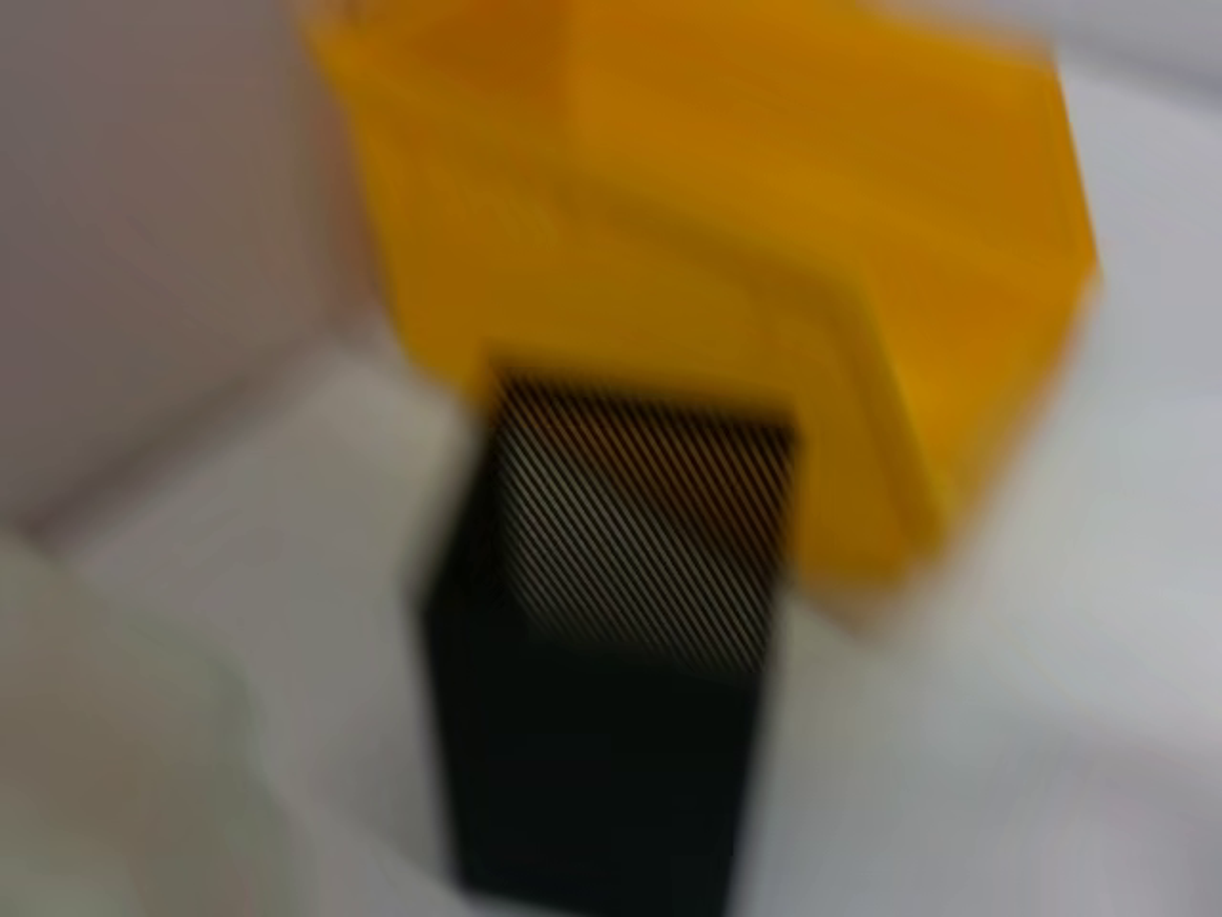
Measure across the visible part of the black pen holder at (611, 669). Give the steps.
Real size ≈ 6.6 cm
Opposite edges: (425, 625), (764, 680)
Size in pixels = √((764 - 425)² + (680 - 625)²) = 343 px
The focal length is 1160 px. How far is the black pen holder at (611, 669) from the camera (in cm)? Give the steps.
Distance = focal length × real size / size in pixels = 1160 × 6.6 / 343 = 22.3 cm
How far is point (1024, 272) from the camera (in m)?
0.407
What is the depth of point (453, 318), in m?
0.405
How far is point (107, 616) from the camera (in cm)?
29.9
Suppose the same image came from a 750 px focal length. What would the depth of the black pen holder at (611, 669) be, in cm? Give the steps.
Distance = focal length × real size / size in pixels = 750 × 6.6 / 343 = 14.4 cm
